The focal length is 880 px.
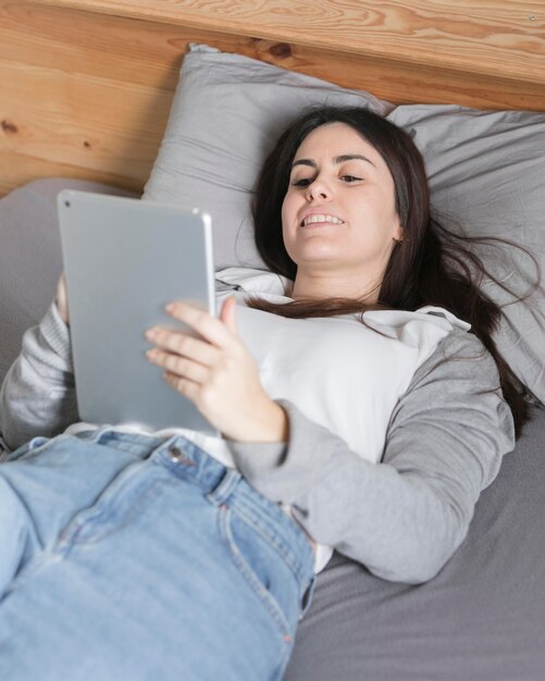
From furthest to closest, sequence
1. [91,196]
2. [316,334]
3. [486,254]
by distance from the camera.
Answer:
[486,254], [316,334], [91,196]

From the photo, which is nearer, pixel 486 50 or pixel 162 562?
pixel 162 562

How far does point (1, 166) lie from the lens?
2.10 m

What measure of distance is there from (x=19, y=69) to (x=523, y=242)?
3.94 ft

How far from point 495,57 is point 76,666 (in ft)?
3.90

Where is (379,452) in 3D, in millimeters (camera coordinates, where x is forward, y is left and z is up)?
(1118, -135, -141)

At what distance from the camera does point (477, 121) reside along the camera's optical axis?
154cm

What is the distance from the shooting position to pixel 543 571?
1.10 m

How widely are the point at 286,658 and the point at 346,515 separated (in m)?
0.16

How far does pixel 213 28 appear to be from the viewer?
5.51ft

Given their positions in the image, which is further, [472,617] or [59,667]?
[472,617]

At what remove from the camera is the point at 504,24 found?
148 centimetres

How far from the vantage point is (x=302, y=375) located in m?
1.09

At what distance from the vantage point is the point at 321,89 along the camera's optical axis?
1.63 metres

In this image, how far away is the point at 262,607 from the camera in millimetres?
917

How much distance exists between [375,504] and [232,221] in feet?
2.51

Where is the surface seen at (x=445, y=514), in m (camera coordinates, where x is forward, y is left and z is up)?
(1.01, -0.20, -0.20)

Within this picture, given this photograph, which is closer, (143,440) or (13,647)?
(13,647)

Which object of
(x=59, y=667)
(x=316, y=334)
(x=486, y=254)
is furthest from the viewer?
(x=486, y=254)

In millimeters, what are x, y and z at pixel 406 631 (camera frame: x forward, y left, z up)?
(1008, -153, -332)

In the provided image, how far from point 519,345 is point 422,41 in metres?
0.57

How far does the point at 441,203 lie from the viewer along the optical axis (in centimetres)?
150

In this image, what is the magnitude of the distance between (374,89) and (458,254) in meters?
0.43
